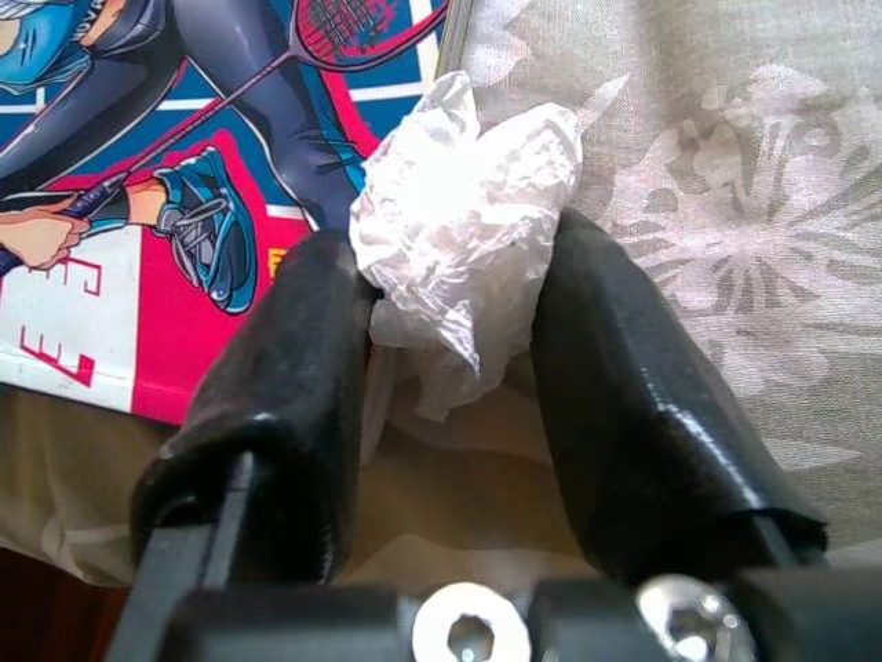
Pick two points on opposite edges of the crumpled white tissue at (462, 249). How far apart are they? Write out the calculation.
Actual size ≈ 3.0 cm
Edge pixels: (352, 217), (544, 274)
Apparent size = √((544 - 352)² + (274 - 217)²) = 200 px
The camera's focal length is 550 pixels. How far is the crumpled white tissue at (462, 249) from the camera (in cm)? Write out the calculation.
Distance = focal length · actual size / apparent size = 550 · 3.0 / 200 = 8.2 cm
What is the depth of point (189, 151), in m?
0.122
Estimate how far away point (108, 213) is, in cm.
12.7
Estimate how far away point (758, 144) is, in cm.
9.0
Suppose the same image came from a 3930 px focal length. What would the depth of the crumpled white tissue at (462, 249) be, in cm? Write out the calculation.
Distance = focal length · actual size / apparent size = 3930 · 3.0 / 200 = 59.0 cm
